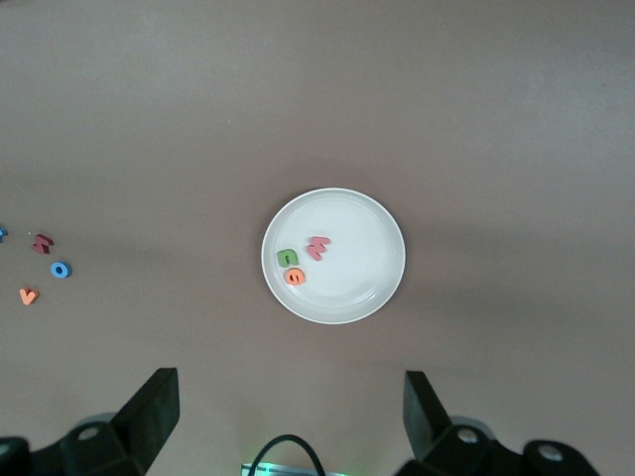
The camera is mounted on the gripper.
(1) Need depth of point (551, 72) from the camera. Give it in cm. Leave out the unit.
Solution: 47.9
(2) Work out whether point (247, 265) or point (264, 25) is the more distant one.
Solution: point (247, 265)
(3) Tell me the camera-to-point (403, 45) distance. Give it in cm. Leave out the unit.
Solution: 47.5
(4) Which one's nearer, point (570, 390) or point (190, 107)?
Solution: point (190, 107)
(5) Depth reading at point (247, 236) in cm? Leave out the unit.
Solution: 55.1
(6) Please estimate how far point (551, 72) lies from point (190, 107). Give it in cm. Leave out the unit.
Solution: 46.4
